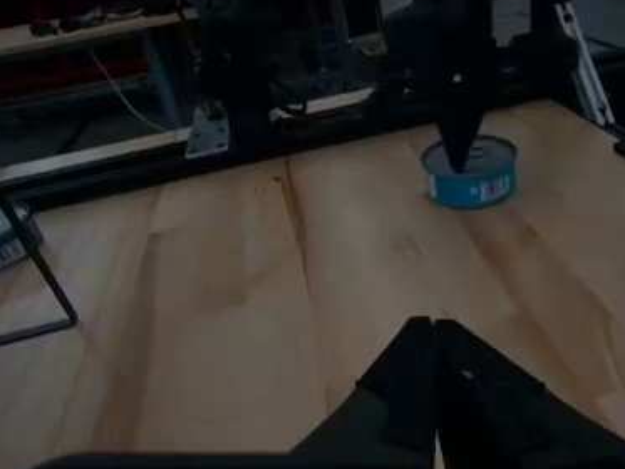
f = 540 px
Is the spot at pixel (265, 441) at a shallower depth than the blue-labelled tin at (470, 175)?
yes
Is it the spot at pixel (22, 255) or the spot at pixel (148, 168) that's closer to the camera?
the spot at pixel (22, 255)
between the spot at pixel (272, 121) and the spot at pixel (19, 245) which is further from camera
the spot at pixel (272, 121)
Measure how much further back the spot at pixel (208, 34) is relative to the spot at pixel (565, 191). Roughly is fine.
13cm
